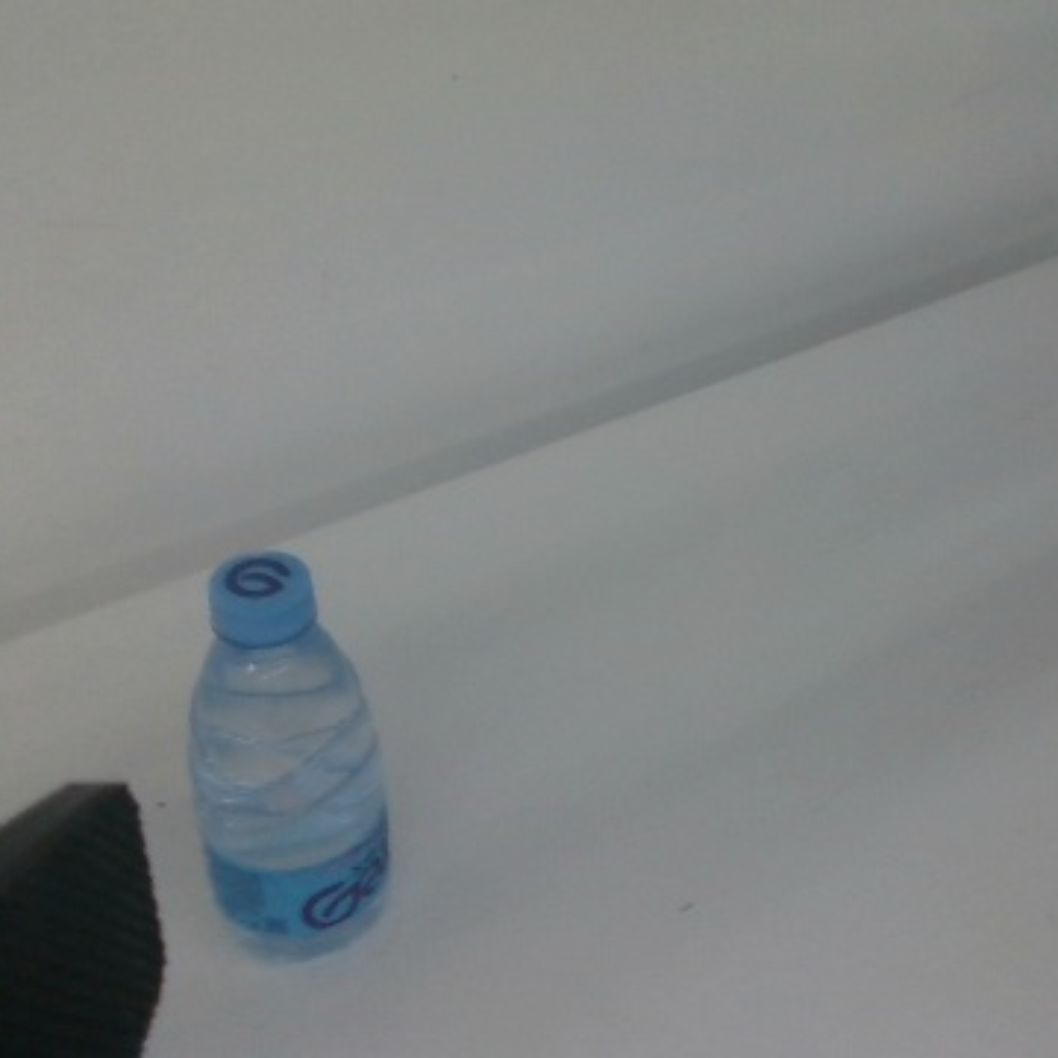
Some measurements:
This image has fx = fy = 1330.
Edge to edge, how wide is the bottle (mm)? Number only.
60
